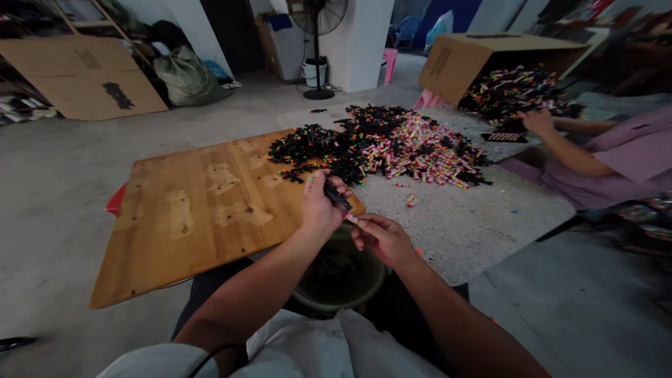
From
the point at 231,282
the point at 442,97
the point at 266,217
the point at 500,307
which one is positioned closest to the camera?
the point at 231,282

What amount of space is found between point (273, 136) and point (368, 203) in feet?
1.955

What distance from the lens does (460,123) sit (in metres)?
0.990

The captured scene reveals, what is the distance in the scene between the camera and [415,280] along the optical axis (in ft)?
1.049

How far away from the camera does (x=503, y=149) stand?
0.845 m

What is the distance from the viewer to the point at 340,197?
0.355 m

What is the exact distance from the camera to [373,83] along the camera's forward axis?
2553mm

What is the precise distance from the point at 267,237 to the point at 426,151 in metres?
0.654

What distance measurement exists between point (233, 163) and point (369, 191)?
543 mm

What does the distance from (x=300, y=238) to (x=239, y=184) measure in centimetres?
45.2

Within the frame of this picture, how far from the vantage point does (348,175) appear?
2.198ft

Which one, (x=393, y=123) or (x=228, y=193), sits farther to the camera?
(x=393, y=123)

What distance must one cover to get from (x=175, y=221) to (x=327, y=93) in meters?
2.829

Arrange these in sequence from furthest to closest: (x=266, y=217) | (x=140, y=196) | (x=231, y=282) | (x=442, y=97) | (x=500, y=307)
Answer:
(x=442, y=97)
(x=500, y=307)
(x=140, y=196)
(x=266, y=217)
(x=231, y=282)

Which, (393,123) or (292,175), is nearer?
(292,175)

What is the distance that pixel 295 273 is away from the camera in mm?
306

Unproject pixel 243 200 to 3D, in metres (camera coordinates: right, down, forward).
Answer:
(-0.295, 0.049, 0.594)

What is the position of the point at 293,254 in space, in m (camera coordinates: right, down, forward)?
(-0.070, 0.140, 0.304)

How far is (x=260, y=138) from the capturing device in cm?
83.7

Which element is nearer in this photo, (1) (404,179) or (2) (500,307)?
(1) (404,179)

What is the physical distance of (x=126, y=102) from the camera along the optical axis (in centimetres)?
198.3

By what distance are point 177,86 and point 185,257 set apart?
2548mm

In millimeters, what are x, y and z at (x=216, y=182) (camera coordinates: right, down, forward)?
(-424, -28, 651)
